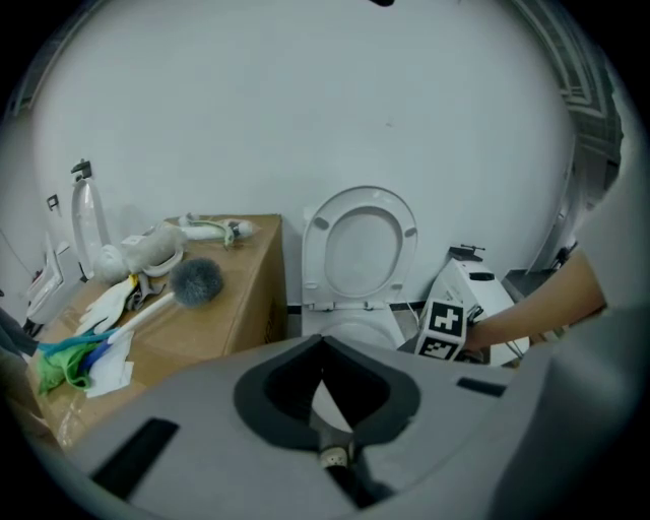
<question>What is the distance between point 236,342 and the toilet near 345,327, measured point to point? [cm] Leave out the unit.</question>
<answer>46.6</answer>
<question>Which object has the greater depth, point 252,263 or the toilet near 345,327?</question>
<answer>toilet near 345,327</answer>
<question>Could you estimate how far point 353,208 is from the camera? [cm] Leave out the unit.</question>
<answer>37.5</answer>
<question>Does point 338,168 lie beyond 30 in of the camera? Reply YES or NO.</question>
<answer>NO</answer>
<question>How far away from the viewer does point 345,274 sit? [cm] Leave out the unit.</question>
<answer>48.0</answer>
